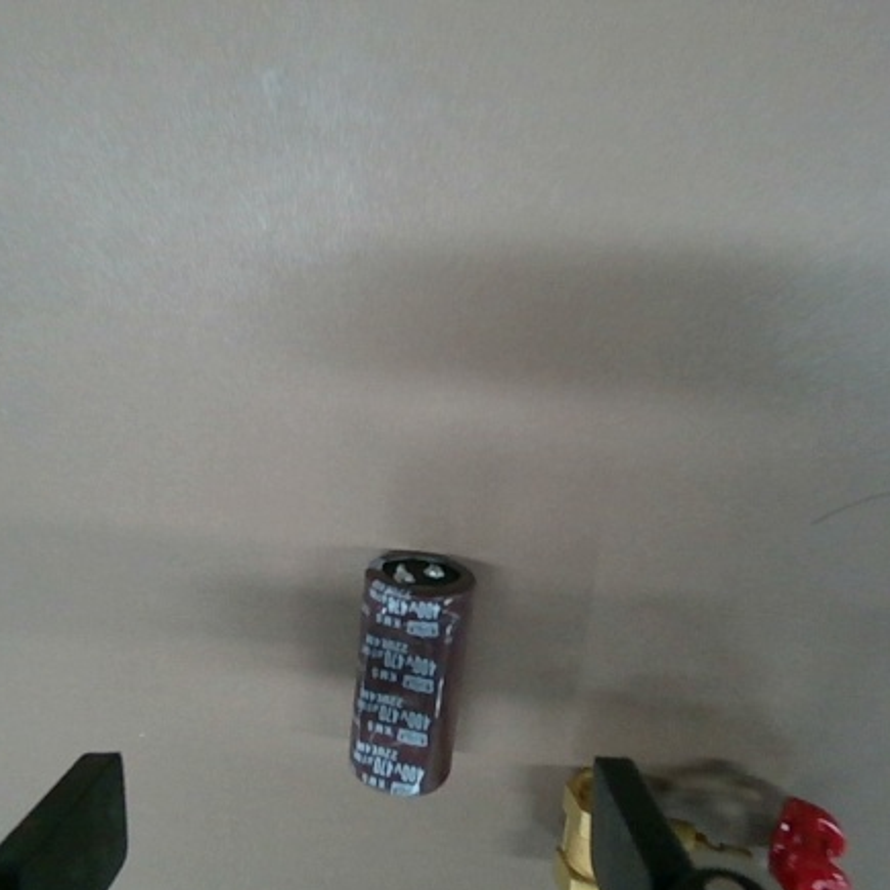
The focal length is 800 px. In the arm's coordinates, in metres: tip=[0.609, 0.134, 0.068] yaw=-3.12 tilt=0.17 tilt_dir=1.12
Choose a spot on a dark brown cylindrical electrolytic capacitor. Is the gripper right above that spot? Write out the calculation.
Dark brown cylindrical electrolytic capacitor: pixel (416, 608)
Where the gripper would land: (383, 687)
Error right in the picture ≈ 0.010 m
Error up in the picture ≈ 0.024 m
Picture right, in the arm's axes = (cos(yaw), sin(yaw)) = (cos(-3.12), sin(-3.12)) = (-1.000, -0.022)
Picture up, in the arm's axes = (-sin(yaw), cos(yaw)) = (0.022, -1.000)
Move = error right × picture right + error up × picture up = 0.010 × (-1.000, -0.022) + 0.024 × (0.022, -1.000) = (-0.009, -0.024) m
Target = tip + move = (0.609, 0.134) + (-0.009, -0.024) = (0.600, 0.110) m
Length of the move = √((-0.009)² + (-0.024)²) = 0.026 m
Lined up (within 0.02 m)? 0.026 ≥ 0.02, so no
